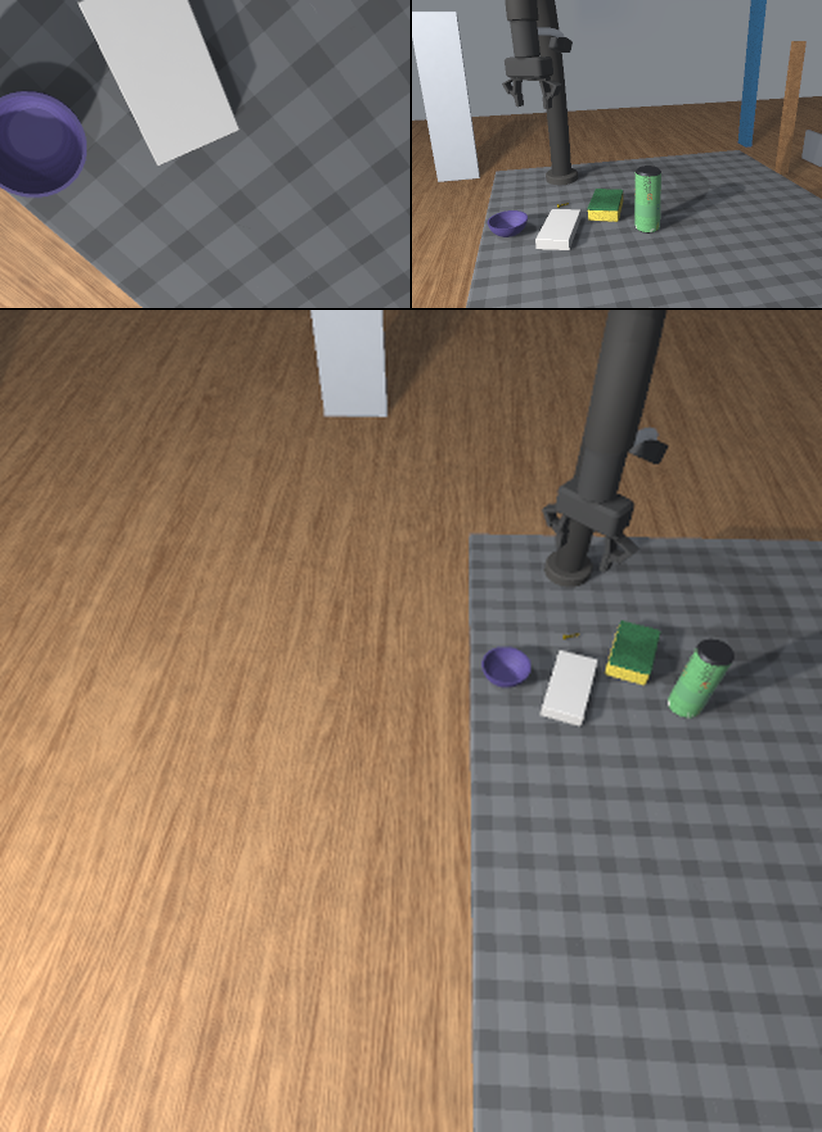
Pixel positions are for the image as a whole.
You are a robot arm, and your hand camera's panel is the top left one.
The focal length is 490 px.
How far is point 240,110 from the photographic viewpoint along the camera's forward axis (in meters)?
0.391

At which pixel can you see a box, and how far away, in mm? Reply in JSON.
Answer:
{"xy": [160, 59], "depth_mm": 342}

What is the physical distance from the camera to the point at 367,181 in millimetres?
435

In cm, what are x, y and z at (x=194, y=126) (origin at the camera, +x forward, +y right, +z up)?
(36.5, -0.9, 2.0)

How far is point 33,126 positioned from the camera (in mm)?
361

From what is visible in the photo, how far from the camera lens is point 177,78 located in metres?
0.349

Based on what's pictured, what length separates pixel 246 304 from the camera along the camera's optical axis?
0.465 meters

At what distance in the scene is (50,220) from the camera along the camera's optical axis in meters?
0.398

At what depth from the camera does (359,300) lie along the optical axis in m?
0.483

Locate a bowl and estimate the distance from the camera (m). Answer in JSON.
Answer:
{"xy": [30, 144], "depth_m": 0.366}

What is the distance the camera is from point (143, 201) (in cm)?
40.6
